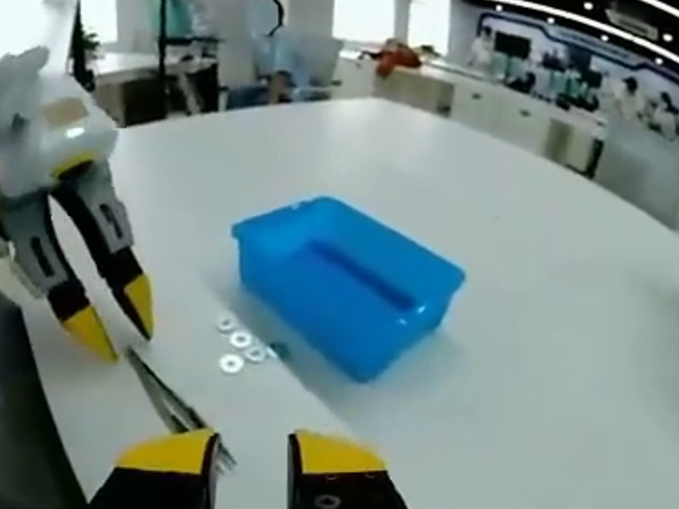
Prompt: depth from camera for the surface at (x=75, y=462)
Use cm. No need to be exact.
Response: About 17cm from the camera.

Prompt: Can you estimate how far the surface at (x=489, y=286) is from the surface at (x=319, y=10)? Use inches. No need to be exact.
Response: Roughly 163in.

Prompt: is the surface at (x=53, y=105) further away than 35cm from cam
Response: No.

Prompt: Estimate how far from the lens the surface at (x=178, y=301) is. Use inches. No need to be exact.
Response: The depth is 12in.

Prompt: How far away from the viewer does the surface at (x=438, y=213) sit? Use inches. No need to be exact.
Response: It's roughly 21in from the lens.

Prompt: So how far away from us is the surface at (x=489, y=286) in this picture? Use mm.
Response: Its depth is about 399mm.

